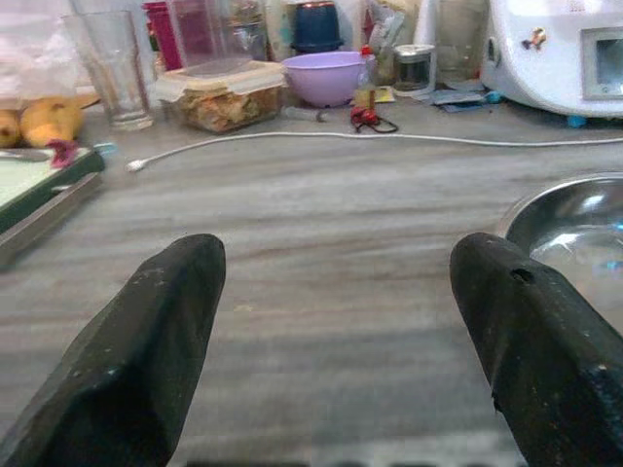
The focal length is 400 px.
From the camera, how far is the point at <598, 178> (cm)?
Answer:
21.9 centimetres
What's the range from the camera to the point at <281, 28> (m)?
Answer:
0.646 metres
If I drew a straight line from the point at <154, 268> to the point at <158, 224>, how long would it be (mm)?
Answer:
248 millimetres
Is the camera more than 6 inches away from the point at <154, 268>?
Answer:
Nope
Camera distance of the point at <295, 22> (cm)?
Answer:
63.3 centimetres
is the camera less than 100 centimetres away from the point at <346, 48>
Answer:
Yep
